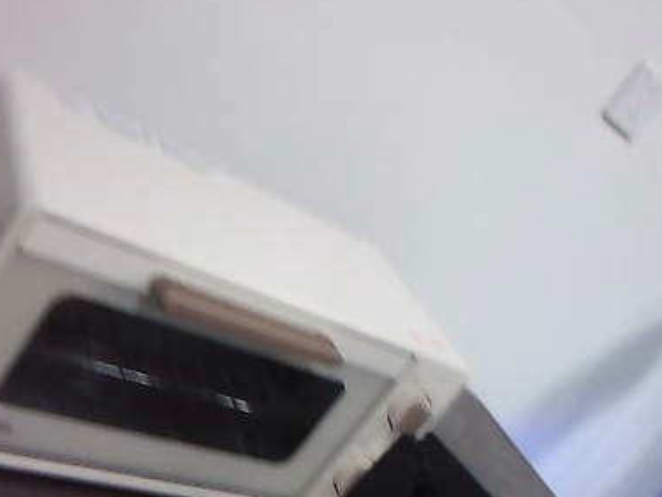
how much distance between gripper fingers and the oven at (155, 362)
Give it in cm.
41.6 cm, roughly.
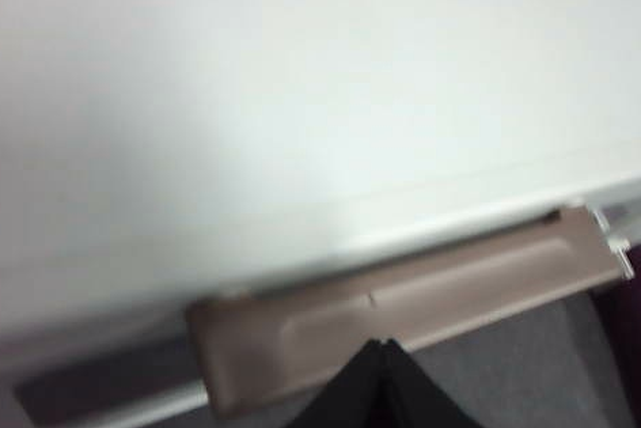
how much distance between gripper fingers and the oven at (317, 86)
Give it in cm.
8.9 cm, roughly.
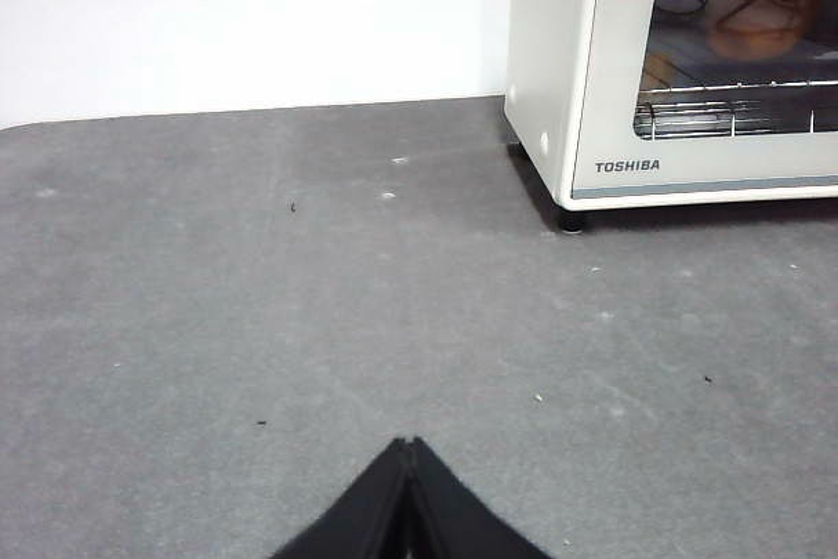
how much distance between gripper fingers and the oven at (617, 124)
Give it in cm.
32.5 cm, roughly.
